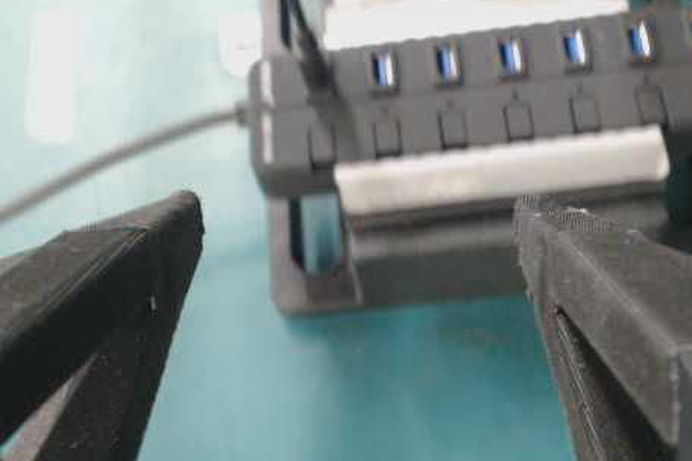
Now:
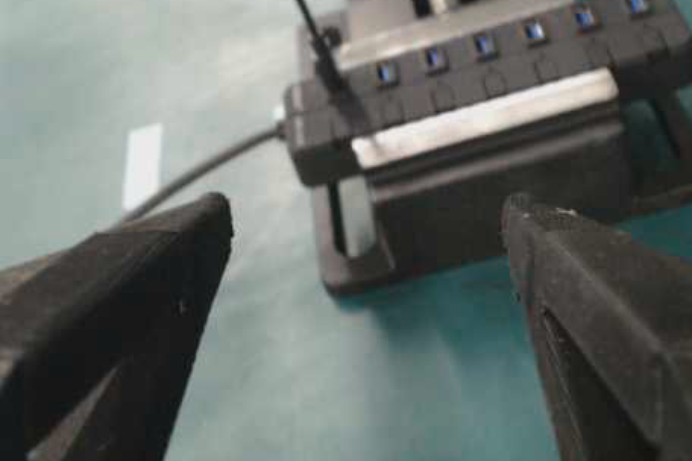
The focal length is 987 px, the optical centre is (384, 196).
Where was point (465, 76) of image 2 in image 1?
[482, 99]
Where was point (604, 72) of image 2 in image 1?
[655, 132]
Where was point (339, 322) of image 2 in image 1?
[288, 354]
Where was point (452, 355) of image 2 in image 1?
[419, 427]
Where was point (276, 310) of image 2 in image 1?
[214, 322]
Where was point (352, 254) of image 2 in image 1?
[311, 268]
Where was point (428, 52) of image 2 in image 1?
[439, 49]
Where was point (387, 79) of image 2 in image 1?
[384, 81]
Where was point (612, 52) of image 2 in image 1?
[667, 104]
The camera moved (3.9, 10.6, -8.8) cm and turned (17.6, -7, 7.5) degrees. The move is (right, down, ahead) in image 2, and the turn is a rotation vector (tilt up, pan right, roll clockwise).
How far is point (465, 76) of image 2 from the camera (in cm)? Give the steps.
In image 1: (482, 99)
Lens distortion: small
With the camera's turn undone = (482, 99) rotated by (-17.6, 7, -7.5) degrees = (615, 385)
Shift in y = 385 - 76 = 309 px
Pixels from centre = 385 - 196 = 189 px
Depth = (focal length * move down - pixels from centre * move ahead) / shift = (987 * 10.6 - 189 * (-8.8)) / 309 = (10462.2 - (-1663.2)) / 309 = 12125.4 / 309 = 39.2 cm
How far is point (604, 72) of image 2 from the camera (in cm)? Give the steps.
In image 1: (655, 132)
Lens distortion: small
With the camera's turn undone = (655, 132) rotated by (-17.6, 7, -7.5) degrees = (807, 397)
Shift in y = 397 - 72 = 325 px
Pixels from centre = 397 - 196 = 201 px
Depth = (focal length * move down - pixels from centre * move ahead) / shift = (987 * 10.6 - 201 * (-8.8)) / 325 = (10462.2 - (-1768.8)) / 325 = 12231 / 325 = 37.6 cm
